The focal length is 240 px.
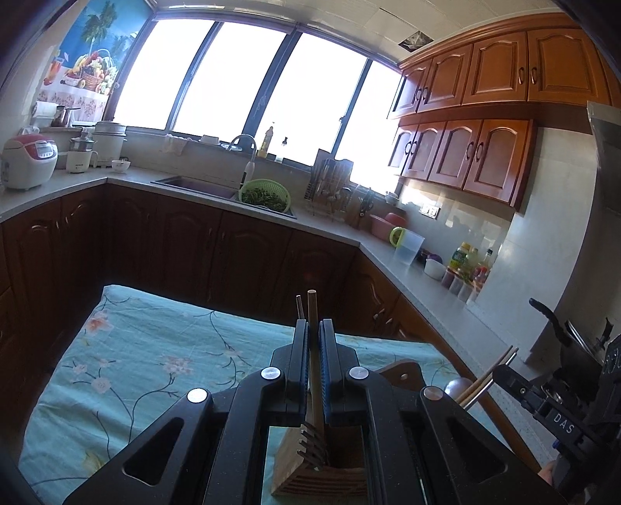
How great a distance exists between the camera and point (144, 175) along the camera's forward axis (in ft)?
3.81

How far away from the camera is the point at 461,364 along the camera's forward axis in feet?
1.70

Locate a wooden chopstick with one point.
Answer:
[313,311]

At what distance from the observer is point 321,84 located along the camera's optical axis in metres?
1.44

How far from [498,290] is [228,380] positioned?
3.347 ft

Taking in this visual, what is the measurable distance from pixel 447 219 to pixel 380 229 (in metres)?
0.48

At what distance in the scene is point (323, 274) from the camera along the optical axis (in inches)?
51.85

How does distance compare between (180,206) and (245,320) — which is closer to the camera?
(245,320)

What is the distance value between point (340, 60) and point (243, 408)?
212.5 cm

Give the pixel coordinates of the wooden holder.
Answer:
[322, 478]

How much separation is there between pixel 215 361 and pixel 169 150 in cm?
169.2

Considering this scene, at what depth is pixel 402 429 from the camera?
0.05m

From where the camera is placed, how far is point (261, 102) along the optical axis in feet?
4.67

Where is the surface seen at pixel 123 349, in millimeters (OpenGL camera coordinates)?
(-269, -117, -255)

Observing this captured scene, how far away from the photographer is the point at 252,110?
4.716ft

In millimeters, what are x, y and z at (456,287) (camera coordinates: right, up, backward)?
(712, -99, -1057)

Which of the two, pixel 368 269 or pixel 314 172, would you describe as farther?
pixel 314 172

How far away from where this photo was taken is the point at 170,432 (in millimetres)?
49

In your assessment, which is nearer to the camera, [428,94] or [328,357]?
[328,357]
